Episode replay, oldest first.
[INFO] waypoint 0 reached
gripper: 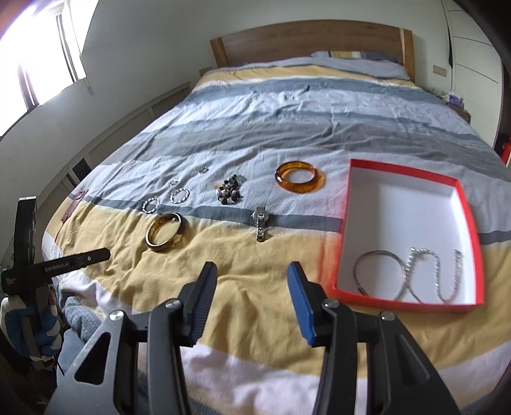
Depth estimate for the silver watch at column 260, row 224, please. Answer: ~27.1 cm
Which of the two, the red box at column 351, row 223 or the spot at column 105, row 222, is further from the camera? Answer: The spot at column 105, row 222
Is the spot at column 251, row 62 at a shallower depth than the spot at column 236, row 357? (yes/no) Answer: No
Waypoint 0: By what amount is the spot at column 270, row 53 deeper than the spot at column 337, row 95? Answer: ~66.1 cm
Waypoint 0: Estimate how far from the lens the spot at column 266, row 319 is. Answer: ~18.2 cm
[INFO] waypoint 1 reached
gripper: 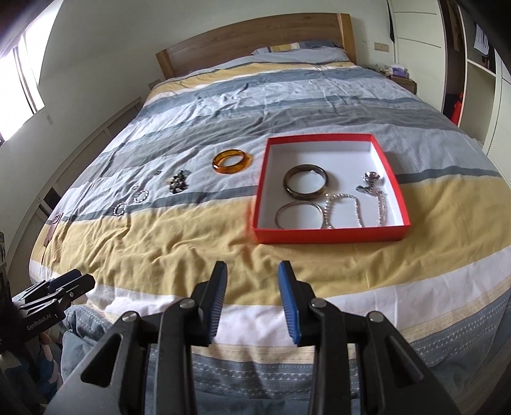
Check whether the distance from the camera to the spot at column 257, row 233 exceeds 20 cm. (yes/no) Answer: Yes
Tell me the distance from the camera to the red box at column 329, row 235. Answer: ~22.0 cm
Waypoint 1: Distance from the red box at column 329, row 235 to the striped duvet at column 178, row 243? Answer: ~21.8 cm
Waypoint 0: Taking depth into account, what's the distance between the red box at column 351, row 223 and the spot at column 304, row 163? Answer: ~15.1 cm
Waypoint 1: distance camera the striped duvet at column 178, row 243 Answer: ~29.0 cm
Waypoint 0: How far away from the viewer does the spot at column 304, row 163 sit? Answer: ~34.1 cm
